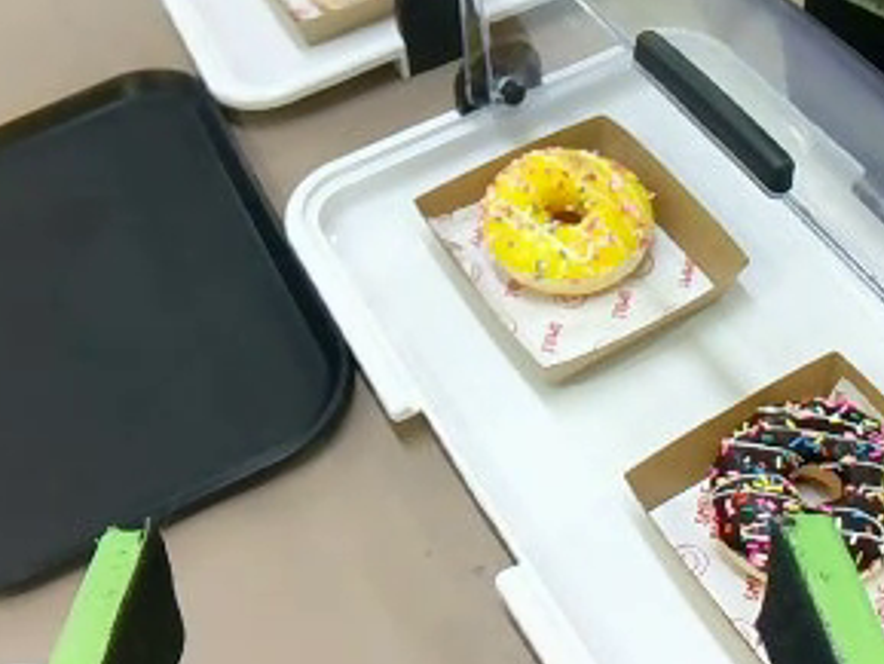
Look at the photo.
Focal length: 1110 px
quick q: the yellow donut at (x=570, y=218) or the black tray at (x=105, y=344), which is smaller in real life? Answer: the yellow donut
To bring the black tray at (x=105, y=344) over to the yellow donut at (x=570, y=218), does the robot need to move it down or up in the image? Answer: up
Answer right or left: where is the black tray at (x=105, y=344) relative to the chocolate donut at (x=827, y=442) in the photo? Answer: left
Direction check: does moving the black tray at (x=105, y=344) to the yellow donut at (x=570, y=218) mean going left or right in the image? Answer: right
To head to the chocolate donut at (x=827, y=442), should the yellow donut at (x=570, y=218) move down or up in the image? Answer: down
